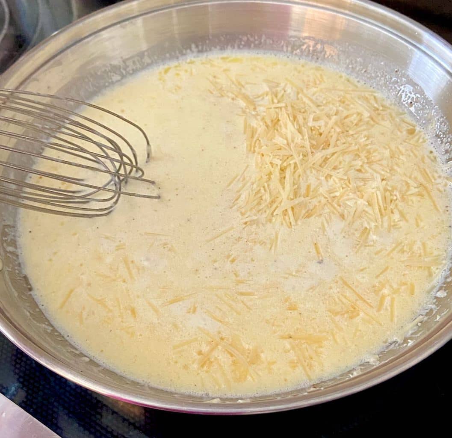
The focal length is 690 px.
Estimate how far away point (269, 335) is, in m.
0.342
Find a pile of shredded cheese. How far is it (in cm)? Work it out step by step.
Position in the image: (326, 154)
Edges: (214, 90), (442, 188)
Size in the image = sqrt((442 - 214)^2 + (188 - 90)^2) = 248 px
Real size: about 14.0 cm
Depth = focal length * real size / size in the image = 690 * 14.0 / 248 = 39.0 cm
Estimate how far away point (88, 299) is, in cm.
35.7
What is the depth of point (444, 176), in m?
0.396
